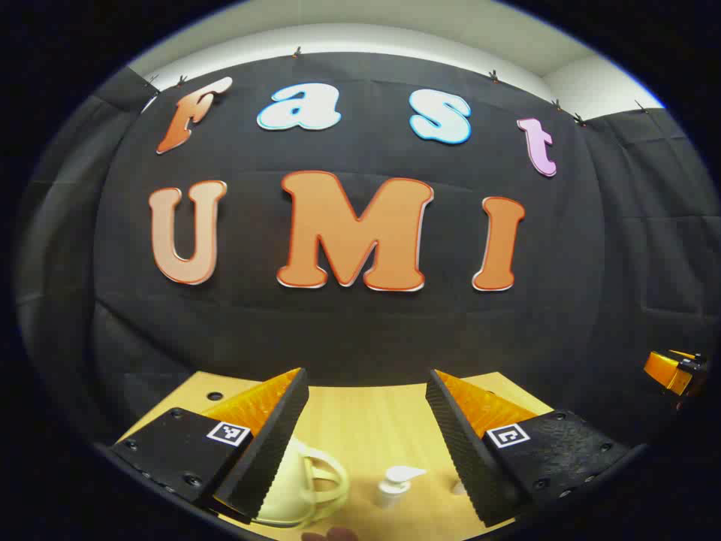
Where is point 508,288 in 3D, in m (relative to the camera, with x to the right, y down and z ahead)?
(0.369, 0.048, 0.516)

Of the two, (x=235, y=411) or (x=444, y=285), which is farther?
(x=444, y=285)

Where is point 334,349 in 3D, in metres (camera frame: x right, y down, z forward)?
(-0.068, 0.228, 0.583)

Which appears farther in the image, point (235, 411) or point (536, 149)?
point (536, 149)

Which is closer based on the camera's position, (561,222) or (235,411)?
(235,411)

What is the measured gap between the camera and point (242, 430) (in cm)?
6.5

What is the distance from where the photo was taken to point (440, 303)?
538mm

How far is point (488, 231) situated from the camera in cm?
51.0

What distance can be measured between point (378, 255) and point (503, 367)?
502 mm

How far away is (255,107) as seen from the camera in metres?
0.45

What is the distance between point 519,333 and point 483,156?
53.9 centimetres

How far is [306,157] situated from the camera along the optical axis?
0.50 m

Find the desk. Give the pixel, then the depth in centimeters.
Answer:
[371, 428], 50.5 centimeters

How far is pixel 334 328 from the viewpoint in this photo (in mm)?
575

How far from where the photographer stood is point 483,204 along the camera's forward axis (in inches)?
19.80

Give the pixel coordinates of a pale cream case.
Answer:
(300, 485)

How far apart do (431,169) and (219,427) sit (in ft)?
2.00

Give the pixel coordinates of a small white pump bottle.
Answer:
(394,487)

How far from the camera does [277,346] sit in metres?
0.59

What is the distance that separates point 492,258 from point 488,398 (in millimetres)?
498
